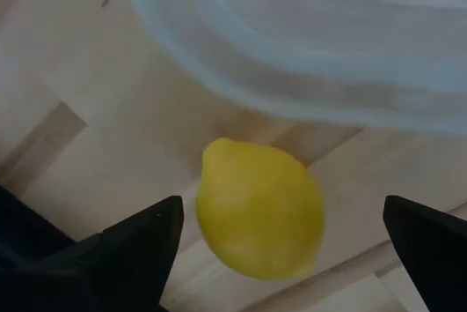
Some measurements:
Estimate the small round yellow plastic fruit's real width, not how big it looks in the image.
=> approx. 5.0 centimetres
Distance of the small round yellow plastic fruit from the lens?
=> approx. 10.1 centimetres
